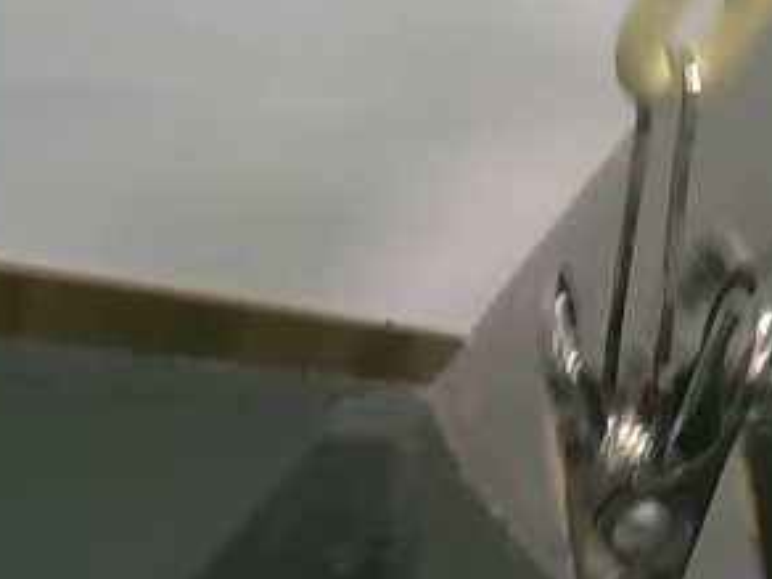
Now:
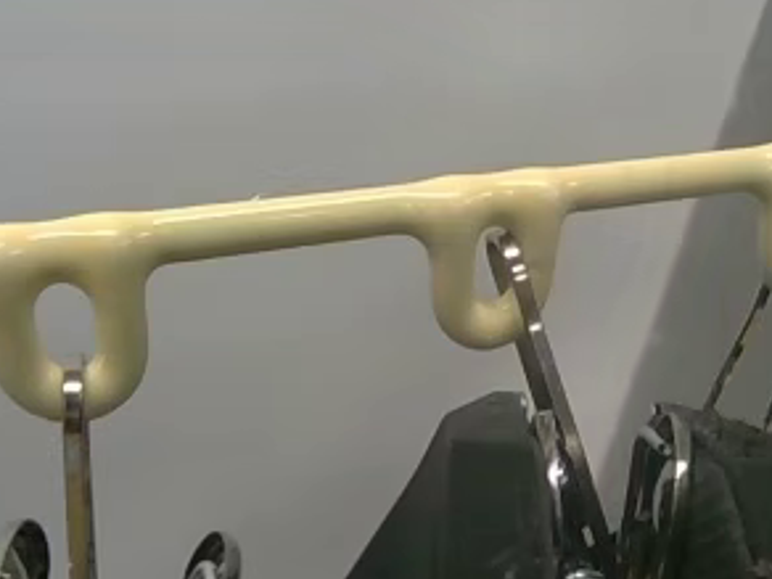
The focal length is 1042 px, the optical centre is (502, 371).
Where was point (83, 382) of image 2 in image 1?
moved
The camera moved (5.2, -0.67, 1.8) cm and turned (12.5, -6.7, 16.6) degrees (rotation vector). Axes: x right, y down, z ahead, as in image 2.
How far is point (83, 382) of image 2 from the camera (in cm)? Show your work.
Match in image 1: it moved, so can't triangulate
Depth ≈ 10.0 cm
